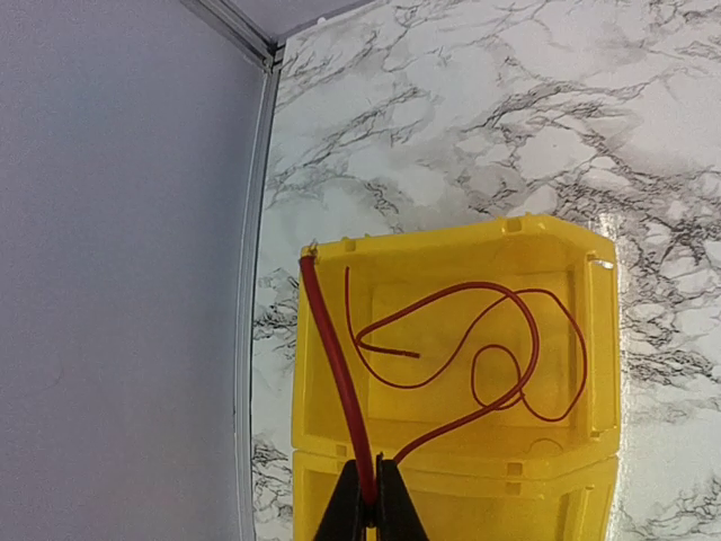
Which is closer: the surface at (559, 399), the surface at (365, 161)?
The surface at (559, 399)
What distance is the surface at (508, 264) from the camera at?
21.0 cm
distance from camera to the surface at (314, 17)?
40.4 cm
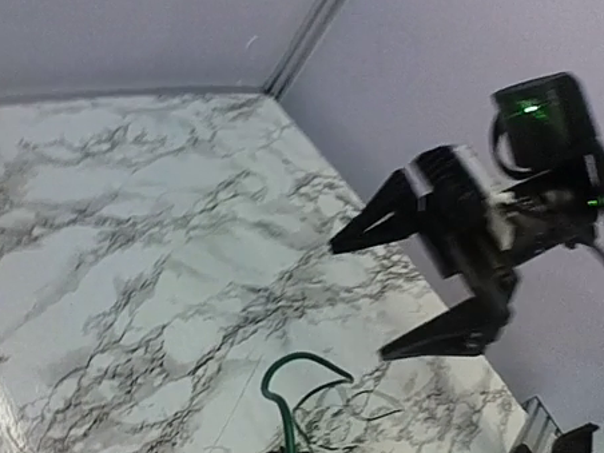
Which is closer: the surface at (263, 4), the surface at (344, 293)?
The surface at (344, 293)
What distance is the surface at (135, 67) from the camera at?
59.9 cm
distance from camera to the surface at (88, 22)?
48.4 cm
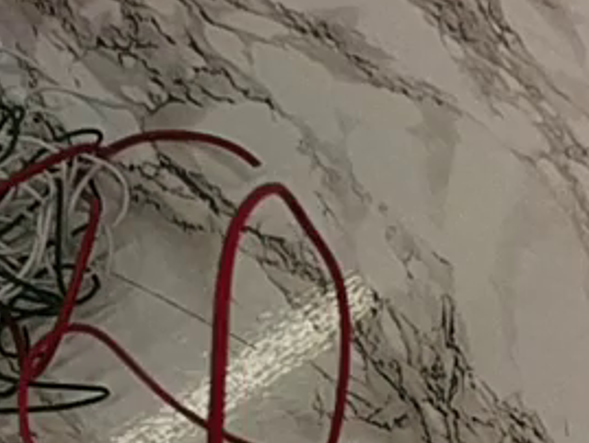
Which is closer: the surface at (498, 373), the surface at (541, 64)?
The surface at (498, 373)
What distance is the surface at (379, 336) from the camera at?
28.4 cm
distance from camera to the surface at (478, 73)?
33.9 cm
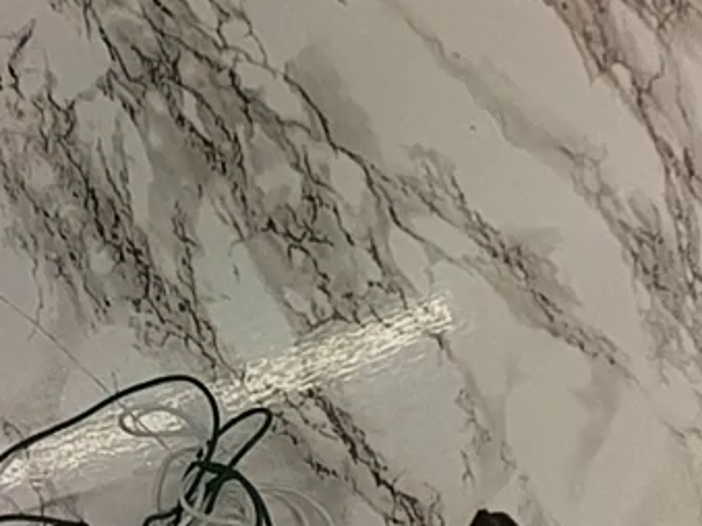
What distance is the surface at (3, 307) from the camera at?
23.7 cm
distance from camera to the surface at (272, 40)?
28.2 cm
